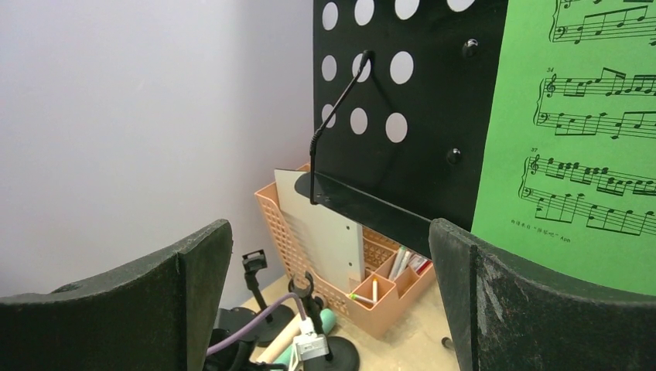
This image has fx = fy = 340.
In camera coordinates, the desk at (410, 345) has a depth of 66.1 centimeters.
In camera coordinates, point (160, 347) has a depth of 8.9 centimeters.
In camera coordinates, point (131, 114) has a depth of 65.8 centimeters.
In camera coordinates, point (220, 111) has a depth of 75.9 centimeters.
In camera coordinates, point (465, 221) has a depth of 21.6 centimeters.
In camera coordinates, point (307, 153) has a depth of 92.0 centimeters.
